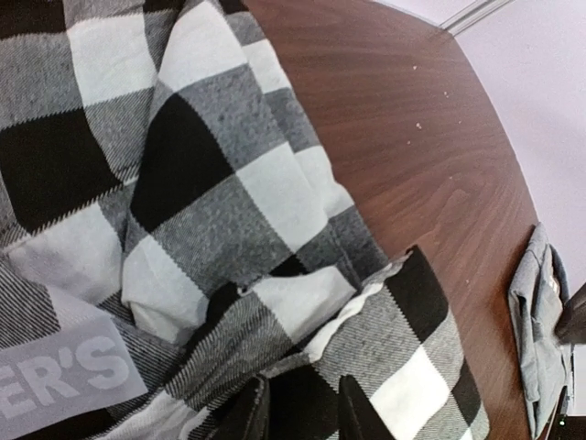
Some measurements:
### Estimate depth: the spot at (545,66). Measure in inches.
14.7in

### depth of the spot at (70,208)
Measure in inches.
3.4in

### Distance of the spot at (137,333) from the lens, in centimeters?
7.6cm

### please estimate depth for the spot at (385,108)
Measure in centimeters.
21.6cm

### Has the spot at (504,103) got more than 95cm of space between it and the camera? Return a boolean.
False

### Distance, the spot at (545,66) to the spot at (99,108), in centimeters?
62.7cm

